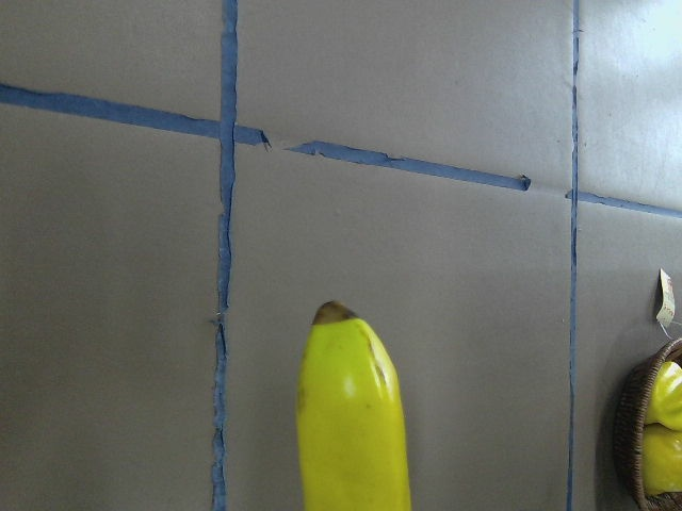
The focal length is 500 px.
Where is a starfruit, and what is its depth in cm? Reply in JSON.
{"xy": [664, 409], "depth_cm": 53.8}
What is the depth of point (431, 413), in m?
0.39
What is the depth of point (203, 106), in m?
0.28
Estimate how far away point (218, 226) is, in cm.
28.2
